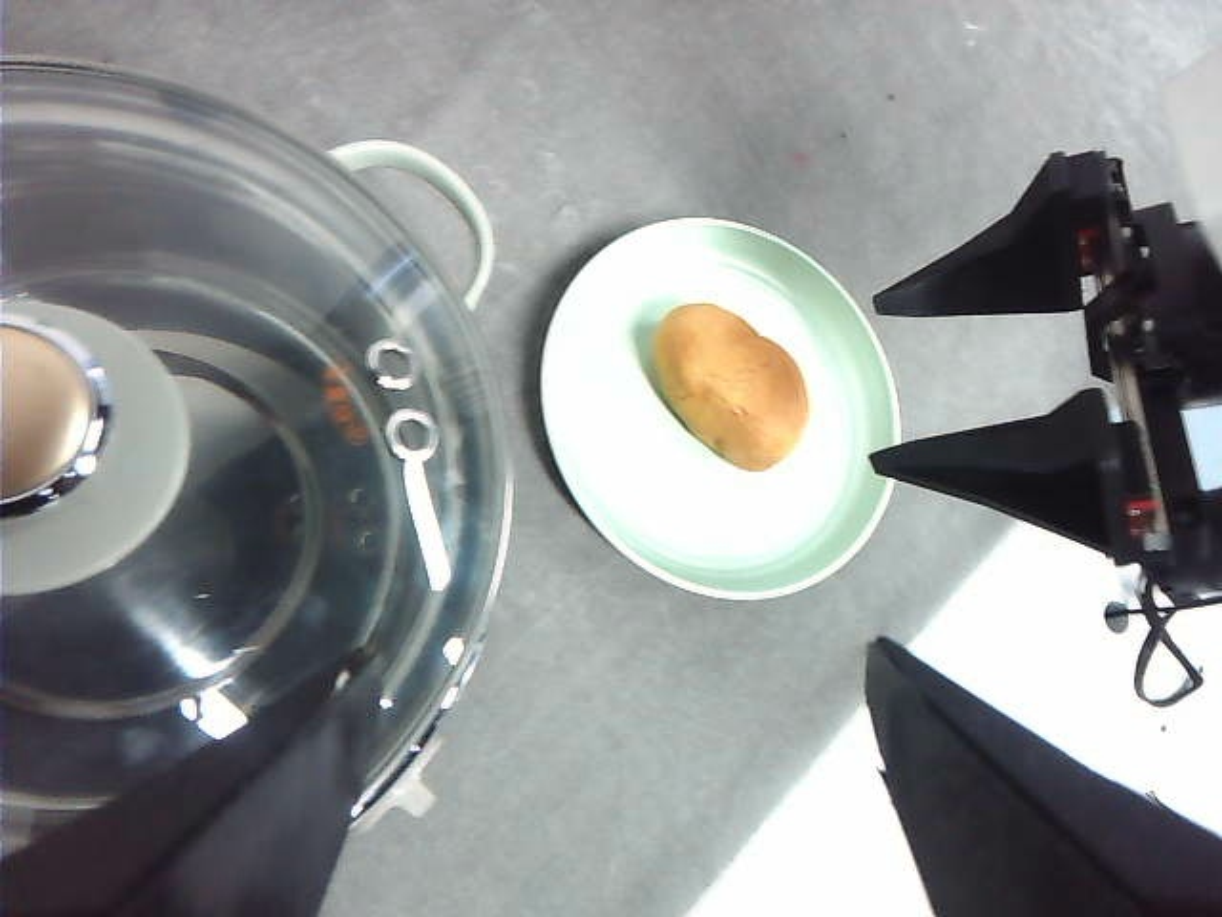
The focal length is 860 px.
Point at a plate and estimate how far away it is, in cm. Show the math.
Position in the image: (718, 530)
Opposite edges: (581, 270), (858, 547)
Size in pixels = sqrt((858 - 581)^2 + (547 - 270)^2) = 392 px
True size: about 20.3 cm
Distance = focal length * true size / size in pixels = 860 * 20.3 / 392 = 44.5 cm
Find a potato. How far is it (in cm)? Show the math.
Position in the image: (736, 390)
Opposite edges: (655, 333), (798, 435)
Size in pixels = sqrt((798 - 655)^2 + (435 - 333)^2) = 176 px
True size: about 8.8 cm
Distance = focal length * true size / size in pixels = 860 * 8.8 / 176 = 43.0 cm
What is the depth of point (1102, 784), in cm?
8.6
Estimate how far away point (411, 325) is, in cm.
27.9
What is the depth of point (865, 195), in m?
0.547
